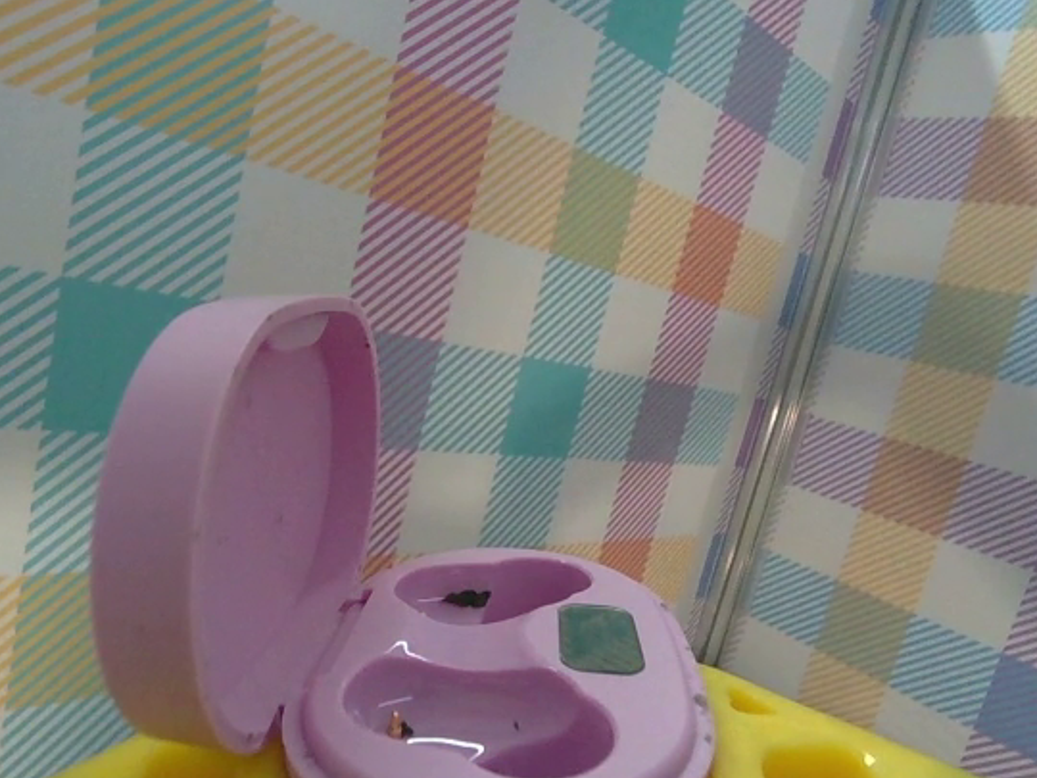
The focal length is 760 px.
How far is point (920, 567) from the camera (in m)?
0.816
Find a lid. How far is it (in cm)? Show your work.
Pixel: (235, 488)
Edges: (195, 743), (266, 301)
Apparent span = √((266 − 195)² + (743 − 301)²) = 448 px
Real span ≈ 3.6 cm
Distance = focal length × real span / apparent span = 760 × 3.6 / 448 = 6.1 cm
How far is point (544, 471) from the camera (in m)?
0.702
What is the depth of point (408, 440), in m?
0.590
